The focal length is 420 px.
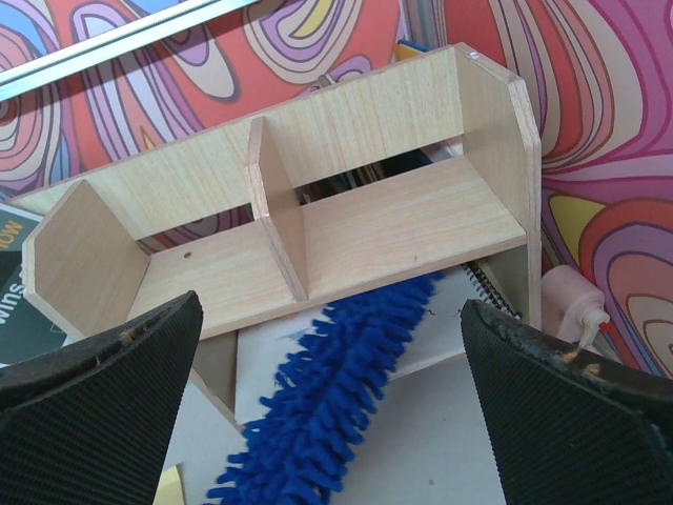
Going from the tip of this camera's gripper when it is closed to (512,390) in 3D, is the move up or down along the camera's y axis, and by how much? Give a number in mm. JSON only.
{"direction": "down", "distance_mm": 18}

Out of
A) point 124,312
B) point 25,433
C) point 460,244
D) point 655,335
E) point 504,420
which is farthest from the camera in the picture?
point 655,335

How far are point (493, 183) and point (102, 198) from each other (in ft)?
1.24

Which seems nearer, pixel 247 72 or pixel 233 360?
pixel 233 360

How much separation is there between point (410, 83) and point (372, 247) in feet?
0.50

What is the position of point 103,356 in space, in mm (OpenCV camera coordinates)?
(-50, 21, 89)

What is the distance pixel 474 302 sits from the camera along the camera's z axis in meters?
0.14

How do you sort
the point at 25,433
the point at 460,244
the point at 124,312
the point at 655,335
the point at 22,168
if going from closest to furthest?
1. the point at 25,433
2. the point at 460,244
3. the point at 124,312
4. the point at 655,335
5. the point at 22,168

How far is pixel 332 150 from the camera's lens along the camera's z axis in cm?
40.8

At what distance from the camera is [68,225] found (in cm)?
36.5

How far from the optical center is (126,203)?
0.42m

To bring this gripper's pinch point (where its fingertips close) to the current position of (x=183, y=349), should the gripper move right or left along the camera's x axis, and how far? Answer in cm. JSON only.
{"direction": "left", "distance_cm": 4.7}

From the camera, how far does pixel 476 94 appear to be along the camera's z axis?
33.8 centimetres

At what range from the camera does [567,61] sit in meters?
0.39

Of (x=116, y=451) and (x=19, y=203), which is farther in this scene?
(x=19, y=203)

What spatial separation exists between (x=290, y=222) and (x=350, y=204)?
90mm

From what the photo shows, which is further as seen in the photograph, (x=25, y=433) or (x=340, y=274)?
(x=340, y=274)

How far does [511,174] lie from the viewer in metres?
0.32

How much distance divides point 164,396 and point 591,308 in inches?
19.71

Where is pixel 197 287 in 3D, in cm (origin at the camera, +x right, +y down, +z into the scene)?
(-13.3, 3.0, 40.2)

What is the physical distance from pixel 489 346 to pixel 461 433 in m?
0.40

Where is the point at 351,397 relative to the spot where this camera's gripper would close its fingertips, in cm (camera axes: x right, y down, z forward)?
(1.4, 8.5, 15.4)

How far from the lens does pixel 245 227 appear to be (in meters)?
0.46

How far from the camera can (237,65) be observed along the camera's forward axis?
0.64 metres

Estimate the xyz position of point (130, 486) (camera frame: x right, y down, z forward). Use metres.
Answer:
(-0.049, 0.056, 0.100)

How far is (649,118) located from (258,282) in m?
0.35

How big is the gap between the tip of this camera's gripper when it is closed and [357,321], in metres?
0.20
